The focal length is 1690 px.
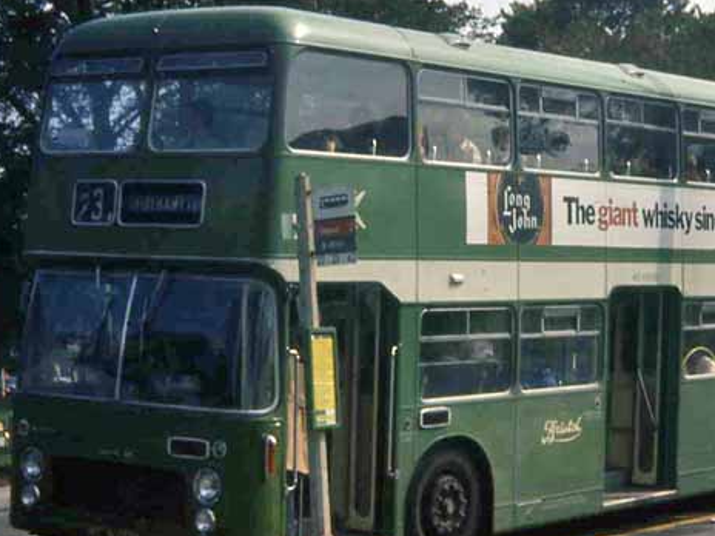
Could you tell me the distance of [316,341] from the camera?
11.3 m

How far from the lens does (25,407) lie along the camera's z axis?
13002mm

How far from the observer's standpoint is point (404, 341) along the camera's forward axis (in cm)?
1350

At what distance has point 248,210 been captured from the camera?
1214 centimetres

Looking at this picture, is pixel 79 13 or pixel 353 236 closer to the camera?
pixel 353 236

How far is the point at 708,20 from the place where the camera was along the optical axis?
193 feet

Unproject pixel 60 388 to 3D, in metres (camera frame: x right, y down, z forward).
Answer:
(-2.25, 0.92, 12.82)

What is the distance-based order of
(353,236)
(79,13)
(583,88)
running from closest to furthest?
1. (353,236)
2. (583,88)
3. (79,13)

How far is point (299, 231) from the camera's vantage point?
37.5 feet

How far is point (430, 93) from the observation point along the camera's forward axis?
13.9 metres

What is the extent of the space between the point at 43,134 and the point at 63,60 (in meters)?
0.63

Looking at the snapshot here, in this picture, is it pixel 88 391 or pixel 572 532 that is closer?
pixel 88 391

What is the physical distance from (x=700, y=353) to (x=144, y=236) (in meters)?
7.24

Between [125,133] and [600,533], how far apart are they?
6.68 m

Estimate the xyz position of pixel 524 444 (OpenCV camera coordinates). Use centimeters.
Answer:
(147, 155, 1488)

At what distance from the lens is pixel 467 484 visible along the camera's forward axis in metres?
14.3

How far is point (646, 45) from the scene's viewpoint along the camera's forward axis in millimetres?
50130

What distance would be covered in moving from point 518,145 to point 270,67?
10.6 feet

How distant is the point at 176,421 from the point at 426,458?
97.6 inches

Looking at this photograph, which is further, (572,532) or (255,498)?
(572,532)

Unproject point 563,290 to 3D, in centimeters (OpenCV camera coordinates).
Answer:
(186, 20, 1534)

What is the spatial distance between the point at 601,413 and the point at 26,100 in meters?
20.4

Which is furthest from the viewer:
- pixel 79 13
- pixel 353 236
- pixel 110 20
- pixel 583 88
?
pixel 79 13
